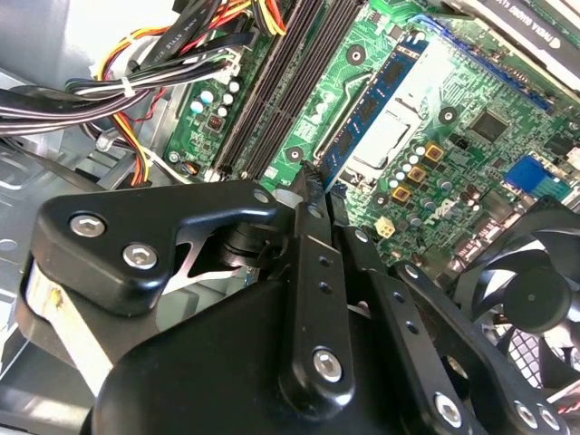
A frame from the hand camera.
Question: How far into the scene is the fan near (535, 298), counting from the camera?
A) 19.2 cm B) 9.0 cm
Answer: A

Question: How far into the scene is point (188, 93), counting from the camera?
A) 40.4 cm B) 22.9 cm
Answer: B

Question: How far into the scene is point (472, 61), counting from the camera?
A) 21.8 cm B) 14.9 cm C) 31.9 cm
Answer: A

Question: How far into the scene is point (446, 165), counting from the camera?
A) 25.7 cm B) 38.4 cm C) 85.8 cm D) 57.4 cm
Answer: A

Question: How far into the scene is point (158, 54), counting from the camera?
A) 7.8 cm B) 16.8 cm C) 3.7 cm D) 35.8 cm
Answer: B

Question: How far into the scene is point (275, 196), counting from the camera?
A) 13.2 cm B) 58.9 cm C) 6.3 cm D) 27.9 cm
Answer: A

